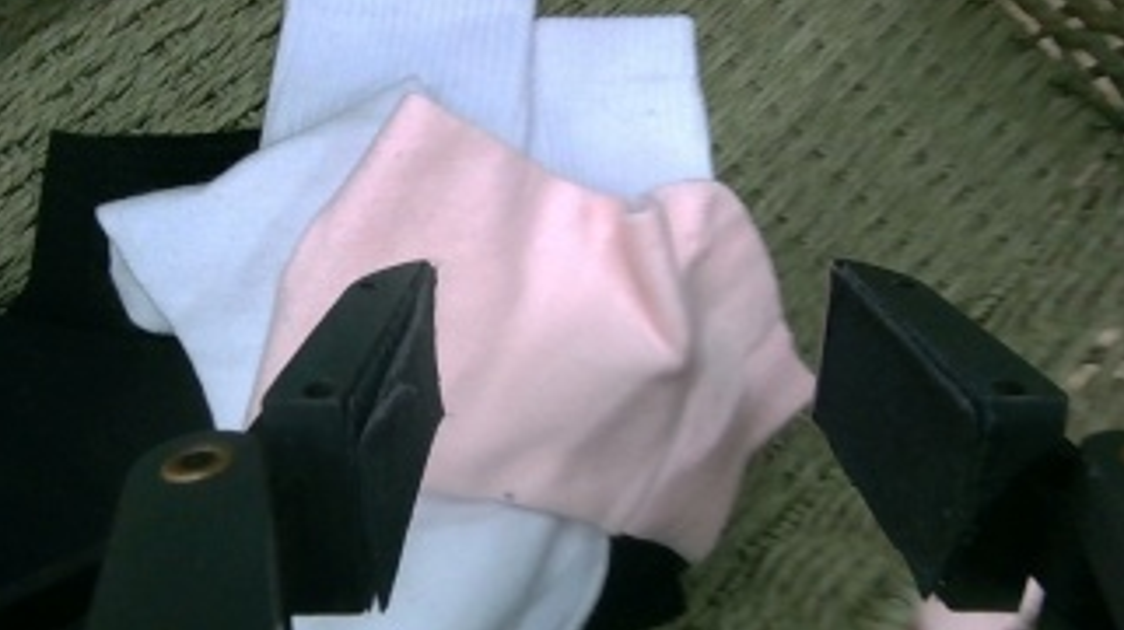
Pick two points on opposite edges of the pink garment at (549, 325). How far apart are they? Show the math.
Actual size ≈ 7.5 cm
Endpoints: (498, 499), (590, 190)
Size in the image = √((590 − 498)² + (499 − 190)²) = 322 px
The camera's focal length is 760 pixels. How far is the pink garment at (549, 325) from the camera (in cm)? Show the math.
Distance from the camera = focal length × actual size / size in the image = 760 × 7.5 / 322 = 17.7 cm
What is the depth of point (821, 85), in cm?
23.8
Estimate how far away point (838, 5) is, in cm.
24.5
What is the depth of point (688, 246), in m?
0.196
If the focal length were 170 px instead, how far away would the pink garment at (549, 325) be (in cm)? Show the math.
Distance from the camera = focal length × actual size / size in the image = 170 × 7.5 / 322 = 4.0 cm
